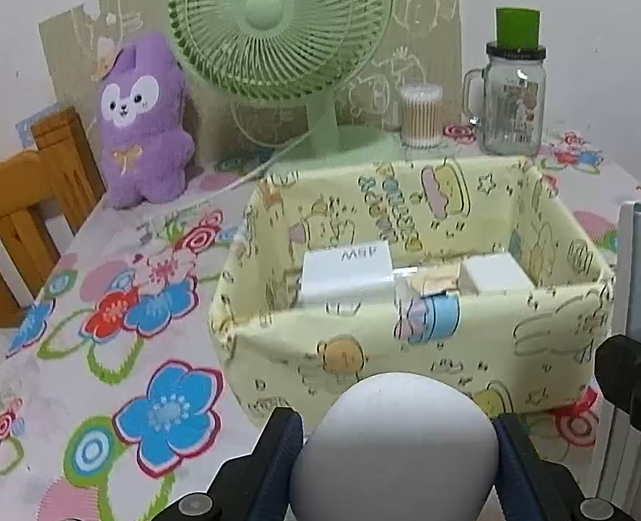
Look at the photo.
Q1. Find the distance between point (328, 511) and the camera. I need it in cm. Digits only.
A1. 9

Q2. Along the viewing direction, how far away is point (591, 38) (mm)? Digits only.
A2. 558

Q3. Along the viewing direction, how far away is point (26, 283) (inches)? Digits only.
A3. 29

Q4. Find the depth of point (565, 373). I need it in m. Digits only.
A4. 0.21

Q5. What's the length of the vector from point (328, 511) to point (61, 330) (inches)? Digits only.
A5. 16

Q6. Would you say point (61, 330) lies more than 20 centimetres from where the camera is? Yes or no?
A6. yes

